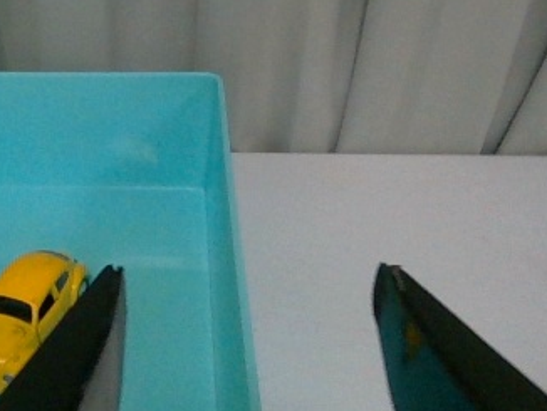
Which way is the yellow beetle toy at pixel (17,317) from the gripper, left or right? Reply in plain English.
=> The answer is left.
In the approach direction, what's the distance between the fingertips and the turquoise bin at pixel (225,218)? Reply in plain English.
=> Approx. 0.225m.
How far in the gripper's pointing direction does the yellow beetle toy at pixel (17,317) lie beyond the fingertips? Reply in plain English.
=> Close to 0.202m.
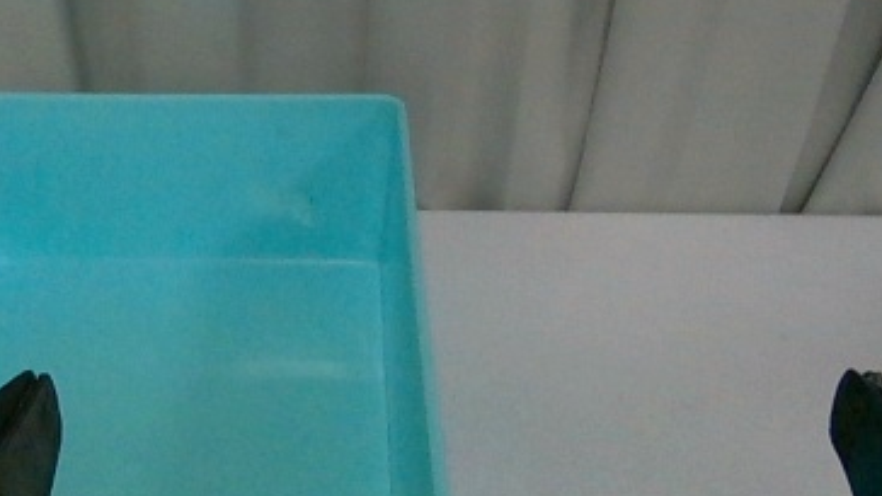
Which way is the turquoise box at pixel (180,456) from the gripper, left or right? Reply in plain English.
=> The answer is left.
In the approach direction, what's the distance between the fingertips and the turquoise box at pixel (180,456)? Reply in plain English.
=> Approx. 0.232m.
